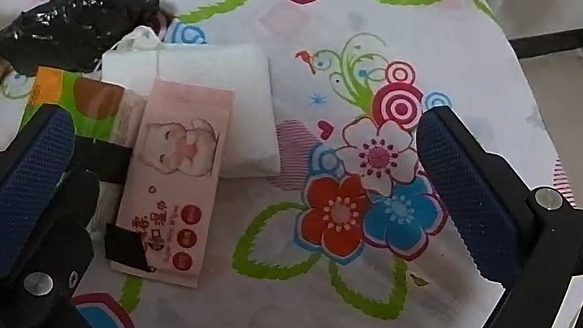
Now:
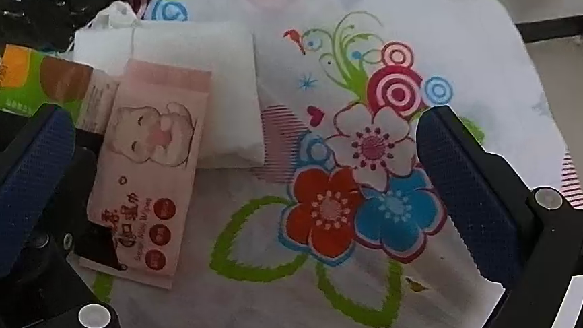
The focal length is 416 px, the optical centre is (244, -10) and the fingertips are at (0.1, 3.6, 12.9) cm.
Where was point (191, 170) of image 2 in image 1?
[214, 179]
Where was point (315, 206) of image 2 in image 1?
[326, 210]
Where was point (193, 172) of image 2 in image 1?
[216, 181]
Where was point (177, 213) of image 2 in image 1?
[202, 218]
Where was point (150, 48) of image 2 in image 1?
[174, 69]
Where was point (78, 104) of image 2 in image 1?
[110, 120]
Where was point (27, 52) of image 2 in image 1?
[60, 73]
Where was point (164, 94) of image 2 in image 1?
[188, 111]
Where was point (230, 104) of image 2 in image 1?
[248, 119]
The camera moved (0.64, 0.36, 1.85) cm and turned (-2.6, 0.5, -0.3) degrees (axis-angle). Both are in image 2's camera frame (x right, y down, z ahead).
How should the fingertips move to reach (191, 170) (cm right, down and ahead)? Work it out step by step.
Match in image 1: (214, 179)
Lens distortion: too large to triangulate
Depth ≈ 14.9 cm
Right of the camera ≈ -2.1 cm
Down from the camera ≈ 6.9 cm
Offset = (right, down, depth) - fingertips = (-2.1, 6.9, 14.9) - (0.1, 3.6, 12.9) = (-2.2, 3.3, 2.0) cm
Would closing now pinch that exact spot? no
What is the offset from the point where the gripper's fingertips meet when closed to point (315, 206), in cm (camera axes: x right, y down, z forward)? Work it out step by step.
Match in image 1: (326, 210)
Lens distortion: too large to triangulate
Depth ≈ 15.1 cm
Right of the camera ≈ 2.9 cm
Down from the camera ≈ 8.8 cm
Offset = (right, down, depth) - fingertips = (2.9, 8.8, 15.1) - (0.1, 3.6, 12.9) = (2.8, 5.2, 2.2) cm
Would closing now pinch that exact spot? no
